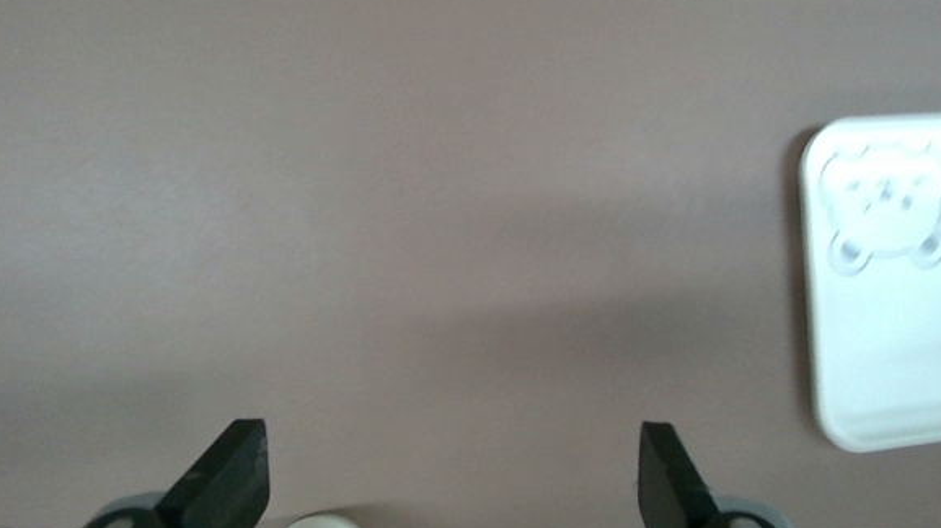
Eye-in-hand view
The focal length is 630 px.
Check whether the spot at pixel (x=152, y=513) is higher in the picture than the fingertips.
No.

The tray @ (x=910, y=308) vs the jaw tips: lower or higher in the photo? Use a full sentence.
In the photo, the tray @ (x=910, y=308) appears higher than the jaw tips.

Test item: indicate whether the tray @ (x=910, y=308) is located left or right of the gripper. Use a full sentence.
In this image, the tray @ (x=910, y=308) sits on the gripper's right.

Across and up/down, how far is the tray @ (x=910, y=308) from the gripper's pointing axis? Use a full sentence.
The alignment correction needed for the tray @ (x=910, y=308) in gripper coordinates is 0.302 m to the right and 0.026 m down.

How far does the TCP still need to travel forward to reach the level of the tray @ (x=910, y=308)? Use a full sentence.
Along the gripper's pointing direction, the tray @ (x=910, y=308) lies ahead of the fingertips by 0.273 m.

